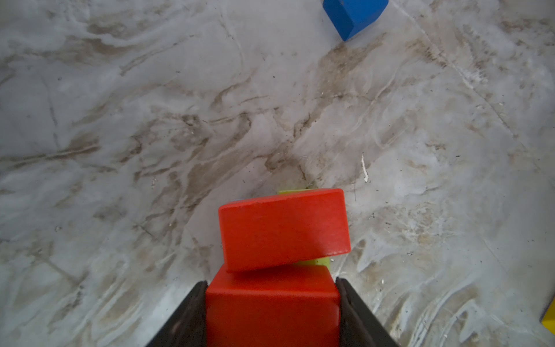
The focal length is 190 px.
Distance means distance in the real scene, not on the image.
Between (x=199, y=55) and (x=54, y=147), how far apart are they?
108 mm

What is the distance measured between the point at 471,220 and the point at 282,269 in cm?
15.2

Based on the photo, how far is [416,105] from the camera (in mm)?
145

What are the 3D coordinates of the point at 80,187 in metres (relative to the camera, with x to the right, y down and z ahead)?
(-0.125, 0.003, 0.126)

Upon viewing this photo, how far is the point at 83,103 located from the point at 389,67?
0.21 m

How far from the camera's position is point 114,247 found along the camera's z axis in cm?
12.7

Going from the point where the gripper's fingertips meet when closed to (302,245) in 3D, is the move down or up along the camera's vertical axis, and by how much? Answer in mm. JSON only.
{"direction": "up", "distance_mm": 23}

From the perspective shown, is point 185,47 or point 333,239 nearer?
point 333,239

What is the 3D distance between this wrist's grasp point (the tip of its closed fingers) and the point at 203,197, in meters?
0.07

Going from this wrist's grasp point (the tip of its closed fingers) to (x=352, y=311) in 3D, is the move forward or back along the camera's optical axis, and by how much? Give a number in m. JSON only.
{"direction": "back", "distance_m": 0.022}

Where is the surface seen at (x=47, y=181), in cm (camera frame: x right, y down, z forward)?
(-14.5, -0.1, 12.5)

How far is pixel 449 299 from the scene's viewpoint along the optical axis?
0.475ft

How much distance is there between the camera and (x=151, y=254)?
0.13 meters

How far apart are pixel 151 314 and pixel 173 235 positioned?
50 mm

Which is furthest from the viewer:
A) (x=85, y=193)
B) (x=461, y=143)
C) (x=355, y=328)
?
(x=461, y=143)

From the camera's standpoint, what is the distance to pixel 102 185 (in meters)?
0.13

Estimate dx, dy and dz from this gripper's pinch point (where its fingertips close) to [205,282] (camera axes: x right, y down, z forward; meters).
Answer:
(-0.033, -0.005, 0.001)

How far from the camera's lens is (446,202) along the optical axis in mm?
146

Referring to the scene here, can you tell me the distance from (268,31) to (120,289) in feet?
0.62

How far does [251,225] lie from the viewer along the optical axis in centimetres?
9.0

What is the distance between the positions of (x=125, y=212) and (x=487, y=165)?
0.26 m

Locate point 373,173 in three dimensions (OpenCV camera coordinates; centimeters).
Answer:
(7.2, -0.6, 14.2)

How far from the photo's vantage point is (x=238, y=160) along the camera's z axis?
0.13 metres

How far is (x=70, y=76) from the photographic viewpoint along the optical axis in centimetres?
12.7

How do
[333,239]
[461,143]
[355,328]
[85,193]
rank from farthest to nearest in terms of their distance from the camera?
[461,143], [85,193], [333,239], [355,328]

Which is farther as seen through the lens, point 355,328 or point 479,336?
point 479,336
